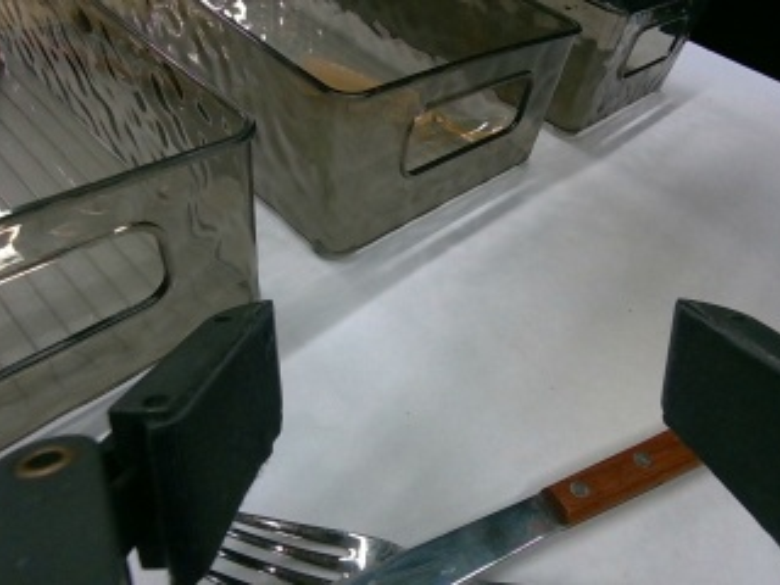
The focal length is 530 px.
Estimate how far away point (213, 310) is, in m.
0.182
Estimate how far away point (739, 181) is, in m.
0.340
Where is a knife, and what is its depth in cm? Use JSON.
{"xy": [444, 561], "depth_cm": 14.7}
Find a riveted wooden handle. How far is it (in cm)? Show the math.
Pixel: (659, 459)
Endpoints: (612, 459), (630, 498)
Size in pixels = sqrt((630 - 612)^2 + (498 - 459)^2) = 43 px
Physical size ≈ 1.3 cm
Depth = focal length * physical size / size in pixels = 530 * 1.3 / 43 = 16.0 cm
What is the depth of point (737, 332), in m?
0.081
